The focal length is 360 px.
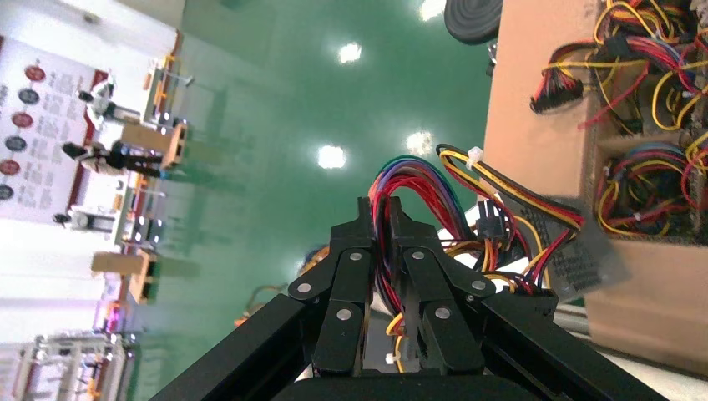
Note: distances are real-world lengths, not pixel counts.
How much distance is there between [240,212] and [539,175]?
3.123 metres

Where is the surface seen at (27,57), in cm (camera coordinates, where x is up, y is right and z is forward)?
(224.6, -498.0, 549.4)

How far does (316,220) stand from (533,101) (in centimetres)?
208.9

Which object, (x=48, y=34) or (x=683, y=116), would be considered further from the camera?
(x=48, y=34)

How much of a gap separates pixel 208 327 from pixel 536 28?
11.943 ft

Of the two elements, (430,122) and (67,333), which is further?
(67,333)

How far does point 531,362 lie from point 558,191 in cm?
36.4

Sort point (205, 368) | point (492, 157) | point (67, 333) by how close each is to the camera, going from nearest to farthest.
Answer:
point (205, 368) < point (492, 157) < point (67, 333)

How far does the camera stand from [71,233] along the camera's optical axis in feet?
17.751

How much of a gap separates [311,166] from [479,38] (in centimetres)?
159.8

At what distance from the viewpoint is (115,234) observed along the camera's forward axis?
5.288 metres

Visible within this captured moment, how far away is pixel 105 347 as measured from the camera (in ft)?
16.832

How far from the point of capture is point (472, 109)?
1.652m

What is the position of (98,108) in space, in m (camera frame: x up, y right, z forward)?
(1.432, -3.798, 5.338)

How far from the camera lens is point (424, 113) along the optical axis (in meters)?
1.852

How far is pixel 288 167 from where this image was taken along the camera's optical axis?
2.784 meters

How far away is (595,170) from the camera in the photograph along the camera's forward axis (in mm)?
384

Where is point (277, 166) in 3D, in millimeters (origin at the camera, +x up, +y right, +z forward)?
(303, -617, 2902)

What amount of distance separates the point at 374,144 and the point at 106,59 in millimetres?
6117

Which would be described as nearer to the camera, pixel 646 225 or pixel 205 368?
pixel 205 368

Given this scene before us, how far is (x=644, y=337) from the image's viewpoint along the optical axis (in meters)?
0.342

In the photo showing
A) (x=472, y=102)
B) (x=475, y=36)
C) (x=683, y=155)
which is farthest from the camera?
(x=472, y=102)

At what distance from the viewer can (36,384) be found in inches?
190.10
